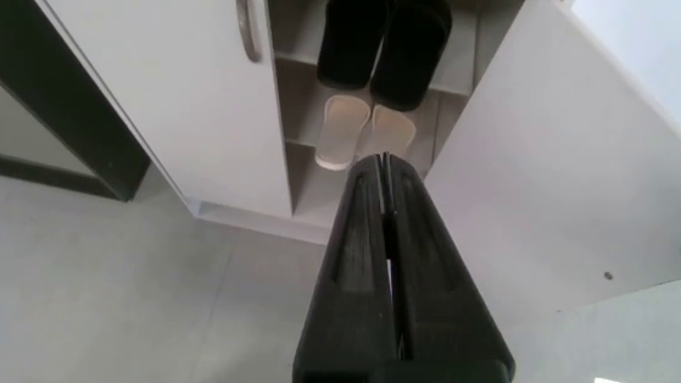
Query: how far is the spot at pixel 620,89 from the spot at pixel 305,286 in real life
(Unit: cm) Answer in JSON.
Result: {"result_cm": 75.3}
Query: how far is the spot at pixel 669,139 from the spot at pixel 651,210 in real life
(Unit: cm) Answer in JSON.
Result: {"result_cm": 6.5}
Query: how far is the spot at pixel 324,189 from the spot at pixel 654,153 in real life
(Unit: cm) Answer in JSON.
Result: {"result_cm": 64.5}
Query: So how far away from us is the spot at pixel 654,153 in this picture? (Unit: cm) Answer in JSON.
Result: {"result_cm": 28.9}
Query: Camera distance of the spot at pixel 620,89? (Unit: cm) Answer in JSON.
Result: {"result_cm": 29.8}
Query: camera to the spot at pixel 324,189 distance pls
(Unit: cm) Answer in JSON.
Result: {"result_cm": 87.4}
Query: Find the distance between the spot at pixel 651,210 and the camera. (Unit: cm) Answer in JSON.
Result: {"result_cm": 31.1}
